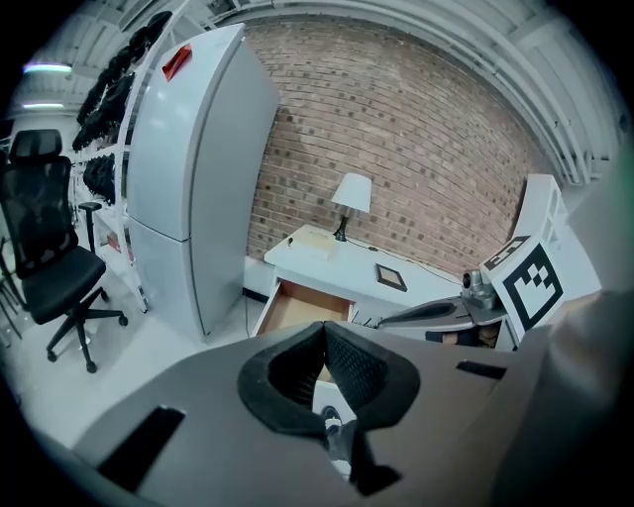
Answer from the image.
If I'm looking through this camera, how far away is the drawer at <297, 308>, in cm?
59.4 cm
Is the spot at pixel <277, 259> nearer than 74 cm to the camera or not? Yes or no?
Yes
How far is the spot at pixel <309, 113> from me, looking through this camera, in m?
0.752 m
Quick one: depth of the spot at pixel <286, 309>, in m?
0.576 m
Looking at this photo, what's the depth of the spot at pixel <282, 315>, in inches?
21.8 in
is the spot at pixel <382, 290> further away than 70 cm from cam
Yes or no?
No
